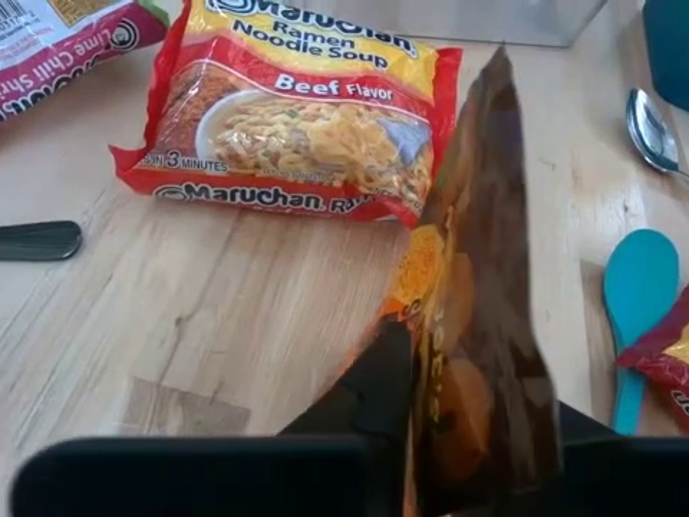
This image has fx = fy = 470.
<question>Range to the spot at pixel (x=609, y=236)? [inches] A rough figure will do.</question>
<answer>10 in</answer>
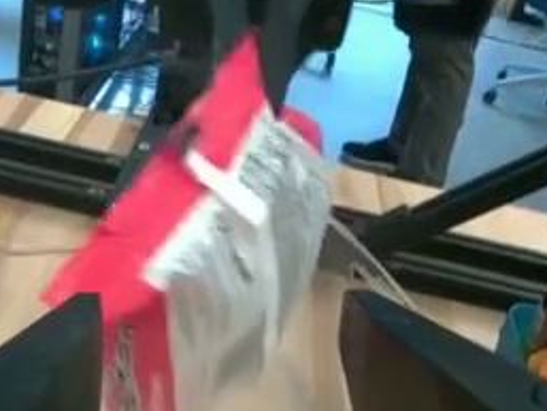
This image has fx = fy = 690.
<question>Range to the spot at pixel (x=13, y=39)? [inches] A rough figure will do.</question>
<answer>114 in</answer>
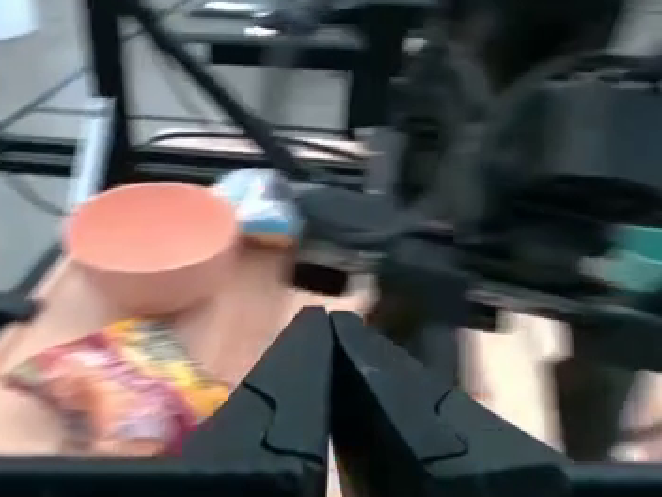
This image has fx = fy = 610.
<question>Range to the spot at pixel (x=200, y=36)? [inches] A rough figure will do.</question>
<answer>43 in</answer>
